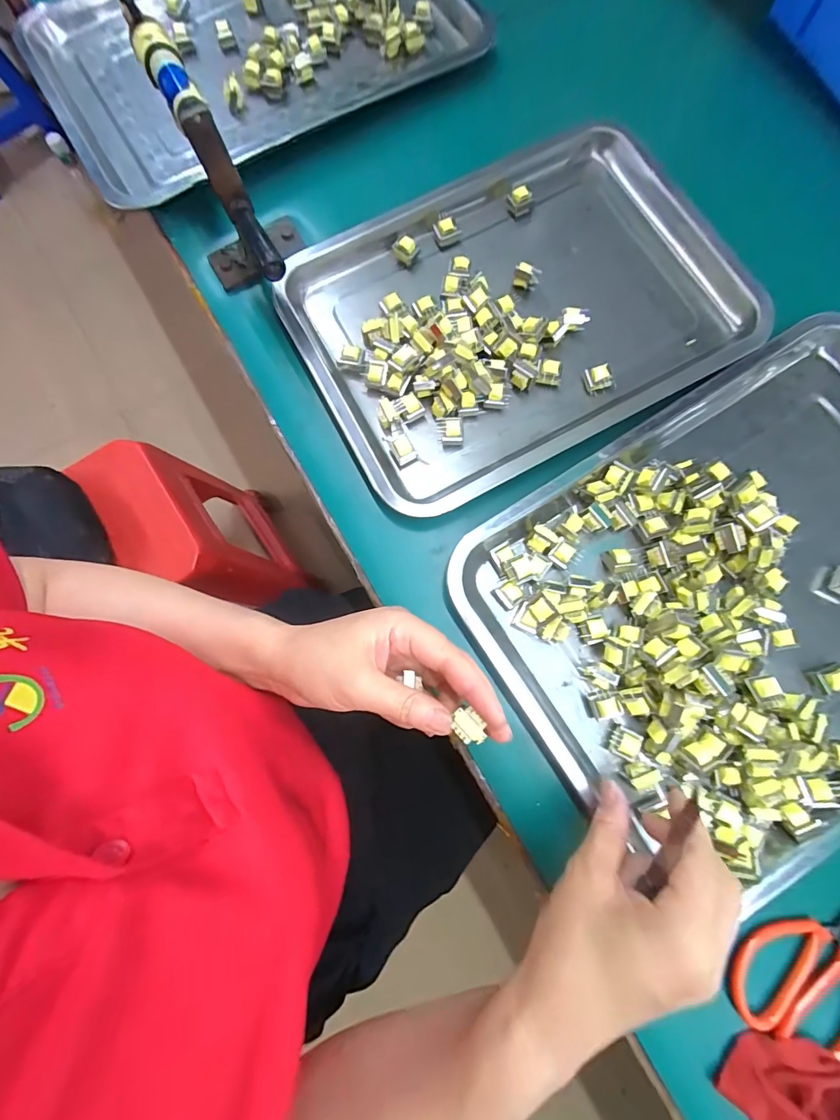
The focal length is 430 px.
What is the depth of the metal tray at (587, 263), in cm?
35.3
